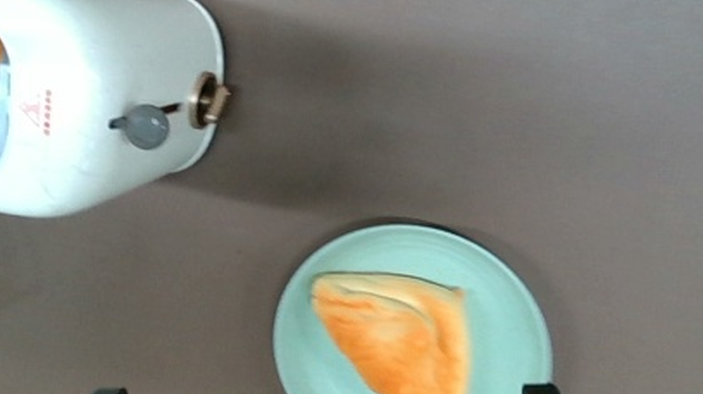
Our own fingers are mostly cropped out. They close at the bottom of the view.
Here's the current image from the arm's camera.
The TCP reaches the toaster after a tool-frame translation of 13 centimetres left, 6 centimetres up and 19 centimetres forward.
